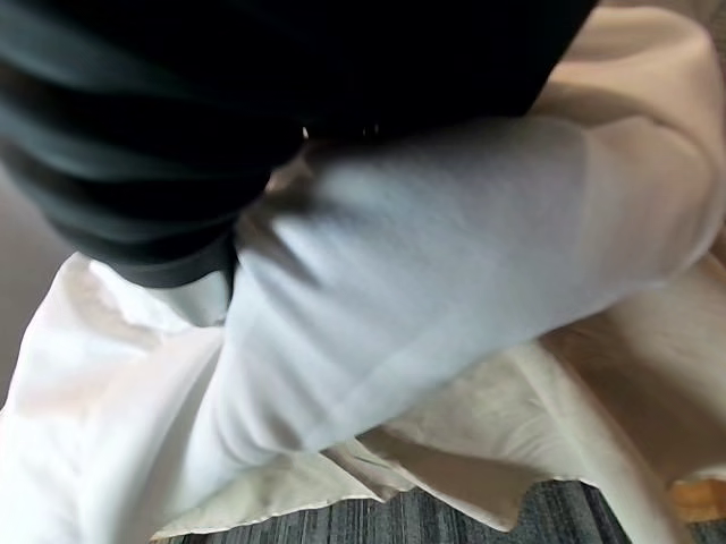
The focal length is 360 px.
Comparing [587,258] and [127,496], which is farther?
[127,496]

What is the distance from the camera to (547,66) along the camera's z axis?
7.4 cm

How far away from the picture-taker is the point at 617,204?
86mm

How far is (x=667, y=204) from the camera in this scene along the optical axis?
8.8 centimetres

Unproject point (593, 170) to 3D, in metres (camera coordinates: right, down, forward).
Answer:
(0.058, -0.028, 0.085)

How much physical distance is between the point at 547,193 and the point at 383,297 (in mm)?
46

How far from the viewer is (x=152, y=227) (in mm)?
70

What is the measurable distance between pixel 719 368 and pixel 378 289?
185 millimetres

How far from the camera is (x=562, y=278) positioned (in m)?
0.091

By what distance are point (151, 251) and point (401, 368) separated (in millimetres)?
69

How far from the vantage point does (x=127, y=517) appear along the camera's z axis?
0.148 m

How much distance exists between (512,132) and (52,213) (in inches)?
3.92

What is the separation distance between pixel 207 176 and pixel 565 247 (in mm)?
84

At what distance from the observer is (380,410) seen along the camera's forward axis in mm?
105

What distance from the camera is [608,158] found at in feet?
0.279

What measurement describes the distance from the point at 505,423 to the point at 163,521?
0.663ft

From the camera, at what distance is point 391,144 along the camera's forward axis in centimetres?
8.9

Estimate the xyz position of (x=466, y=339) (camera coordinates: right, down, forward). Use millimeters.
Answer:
(33, 14, 97)

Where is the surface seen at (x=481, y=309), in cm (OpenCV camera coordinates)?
(3.6, 0.5, 9.4)

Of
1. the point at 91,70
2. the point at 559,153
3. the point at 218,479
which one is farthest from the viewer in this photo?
the point at 218,479

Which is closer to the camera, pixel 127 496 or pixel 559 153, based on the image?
pixel 559 153

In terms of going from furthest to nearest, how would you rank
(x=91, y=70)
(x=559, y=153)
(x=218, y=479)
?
1. (x=218, y=479)
2. (x=559, y=153)
3. (x=91, y=70)
